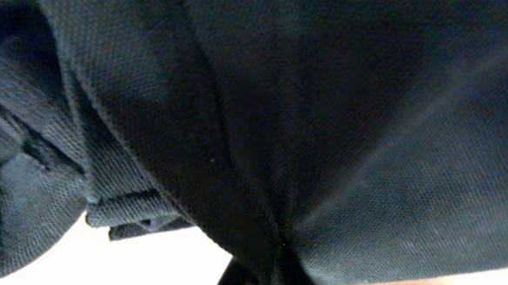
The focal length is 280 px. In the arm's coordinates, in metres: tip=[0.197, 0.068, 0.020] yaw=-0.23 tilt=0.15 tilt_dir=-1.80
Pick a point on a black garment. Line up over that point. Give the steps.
Black garment: pixel (318, 127)
Going straight down, the gripper lands at: (262, 195)
Error right in the image ≈ 0.019 m
Error up in the image ≈ 0.037 m
Image right, in the arm's axes = (cos(yaw), sin(yaw)) = (cos(-0.23), sin(-0.23)) = (0.974, -0.228)
Image up, in the arm's axes = (-sin(yaw), cos(yaw)) = (0.228, 0.974)
Move = error right · image right + error up · image up = 0.019 · (0.974, -0.228) + 0.037 · (0.228, 0.974) = (0.027, 0.032) m
Target = tip + move = (0.197, 0.068) + (0.027, 0.032) = (0.224, 0.100) m
Length of the move = √(0.027² + 0.032²) = 0.042 m
Lined up before moving (within 0.02 m)? 0.042 ≥ 0.02, so no
